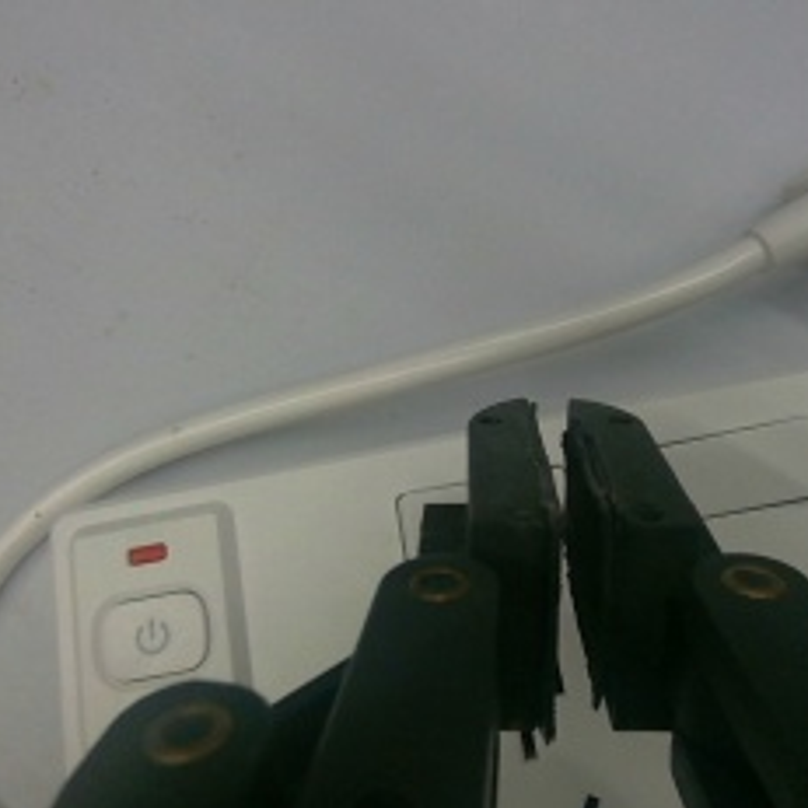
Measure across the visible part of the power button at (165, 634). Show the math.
Real span ≈ 1.8 cm
Opposite edges: (101, 646), (204, 628)
Span in the image = √((204 - 101)² + (646 - 628)²) = 105 px
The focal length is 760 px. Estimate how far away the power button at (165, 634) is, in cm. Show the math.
Distance = focal length · real span / span in the image = 760 · 1.8 / 105 = 13.0 cm
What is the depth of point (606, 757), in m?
0.12
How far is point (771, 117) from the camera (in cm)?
17.2
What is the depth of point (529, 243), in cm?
16.8
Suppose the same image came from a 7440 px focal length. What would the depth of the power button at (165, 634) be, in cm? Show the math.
Distance = focal length · real span / span in the image = 7440 · 1.8 / 105 = 127.5 cm
